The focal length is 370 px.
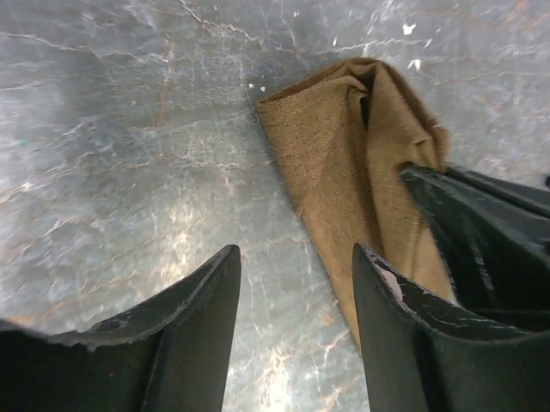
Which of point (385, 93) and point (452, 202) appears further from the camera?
point (385, 93)

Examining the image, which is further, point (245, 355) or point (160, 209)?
point (245, 355)

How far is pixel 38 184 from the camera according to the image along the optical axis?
167 millimetres

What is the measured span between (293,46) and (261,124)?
0.05 metres

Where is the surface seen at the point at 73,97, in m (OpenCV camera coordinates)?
(-0.086, -0.047, 0.165)

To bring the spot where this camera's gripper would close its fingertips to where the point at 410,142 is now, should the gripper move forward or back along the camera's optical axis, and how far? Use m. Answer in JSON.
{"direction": "forward", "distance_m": 0.025}

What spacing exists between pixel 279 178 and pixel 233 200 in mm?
32

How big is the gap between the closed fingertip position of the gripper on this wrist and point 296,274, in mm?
108

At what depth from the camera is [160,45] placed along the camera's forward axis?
0.18 m

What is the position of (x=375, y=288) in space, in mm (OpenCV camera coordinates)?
(27, 22, 98)

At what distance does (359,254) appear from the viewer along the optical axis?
12.9 cm

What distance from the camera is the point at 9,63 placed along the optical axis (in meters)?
0.15

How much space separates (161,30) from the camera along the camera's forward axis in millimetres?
175

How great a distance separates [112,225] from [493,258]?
17.8 centimetres

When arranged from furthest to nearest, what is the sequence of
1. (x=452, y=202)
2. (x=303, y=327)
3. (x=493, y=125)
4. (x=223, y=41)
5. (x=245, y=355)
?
(x=493, y=125) > (x=303, y=327) > (x=245, y=355) > (x=223, y=41) > (x=452, y=202)

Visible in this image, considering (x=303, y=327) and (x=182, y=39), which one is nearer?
(x=182, y=39)

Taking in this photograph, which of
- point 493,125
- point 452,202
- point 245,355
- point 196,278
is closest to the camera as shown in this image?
point 196,278

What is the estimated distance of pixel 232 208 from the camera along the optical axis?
0.710 feet

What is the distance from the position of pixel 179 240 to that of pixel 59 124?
7.9 centimetres

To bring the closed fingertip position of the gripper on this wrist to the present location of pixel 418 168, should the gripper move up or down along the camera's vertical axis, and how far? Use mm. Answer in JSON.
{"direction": "up", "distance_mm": 38}

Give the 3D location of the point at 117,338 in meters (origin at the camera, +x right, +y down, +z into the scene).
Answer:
(-0.026, 0.022, 0.063)

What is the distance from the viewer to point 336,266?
25.7cm

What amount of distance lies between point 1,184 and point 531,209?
0.728 ft

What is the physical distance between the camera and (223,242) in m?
0.22

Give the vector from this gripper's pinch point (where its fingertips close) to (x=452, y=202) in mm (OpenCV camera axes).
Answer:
(74, -21, 18)

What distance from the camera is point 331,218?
23.8 cm

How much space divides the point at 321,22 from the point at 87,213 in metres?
0.16
